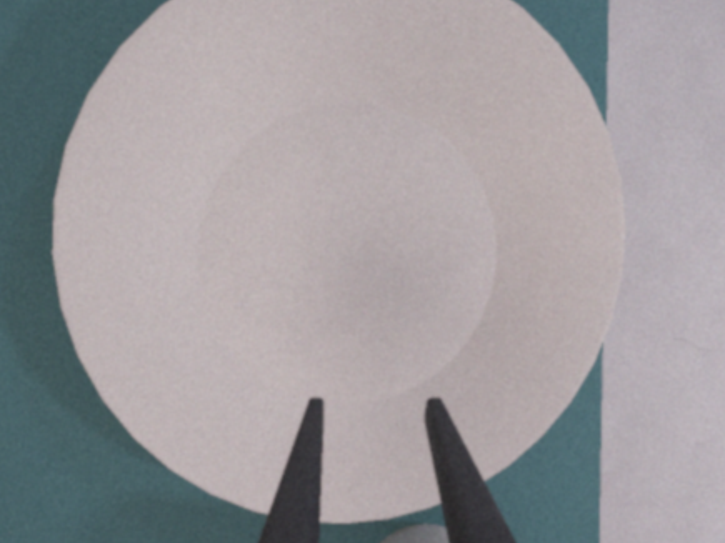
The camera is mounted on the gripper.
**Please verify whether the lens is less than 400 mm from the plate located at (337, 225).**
yes

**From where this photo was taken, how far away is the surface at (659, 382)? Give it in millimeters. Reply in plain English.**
The camera sees the surface at (659, 382) at a depth of 264 mm.

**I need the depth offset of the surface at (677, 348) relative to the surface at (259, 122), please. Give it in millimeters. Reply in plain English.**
The surface at (677, 348) sits deeper in the scene than the surface at (259, 122), by 54 mm.

